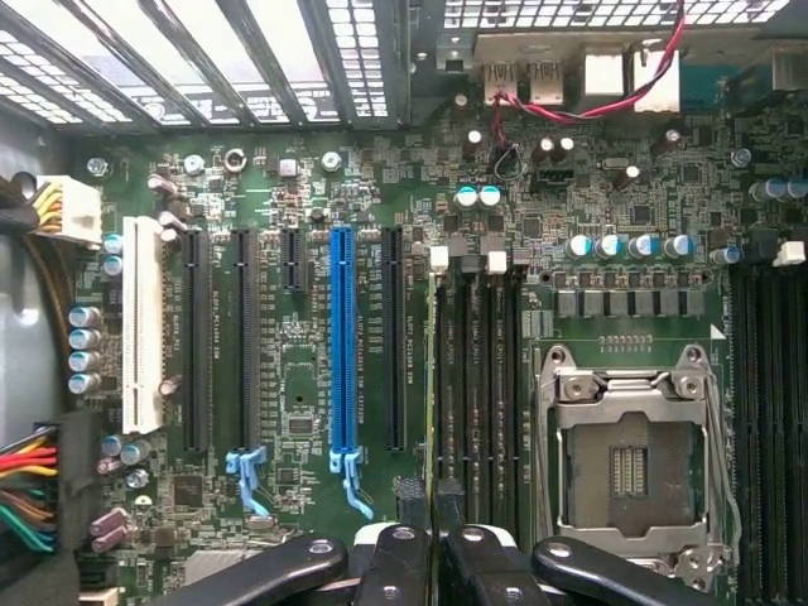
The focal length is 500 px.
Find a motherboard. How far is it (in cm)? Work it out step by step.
Location: (355, 322)
Edge pixels: (83, 355), (736, 352)
Size in the image = sqrt((736 - 83)^2 + (355 - 352)^2) = 653 px
Actual size: about 27.0 cm
Depth = focal length * actual size / size in the image = 500 * 27.0 / 653 = 20.7 cm
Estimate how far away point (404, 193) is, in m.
0.208
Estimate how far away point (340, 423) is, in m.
0.197
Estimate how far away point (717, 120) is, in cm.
20.7
